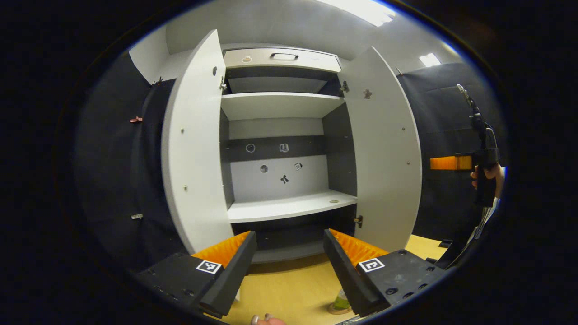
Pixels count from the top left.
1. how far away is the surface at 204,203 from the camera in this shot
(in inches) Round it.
roughly 10 inches
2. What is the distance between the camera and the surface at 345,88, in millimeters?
roughly 475 millimeters
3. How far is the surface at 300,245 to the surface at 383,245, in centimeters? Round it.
roughly 33 centimeters
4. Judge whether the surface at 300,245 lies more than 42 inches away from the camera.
no
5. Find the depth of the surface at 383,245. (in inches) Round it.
roughly 13 inches
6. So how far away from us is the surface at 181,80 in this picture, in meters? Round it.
roughly 0.15 meters
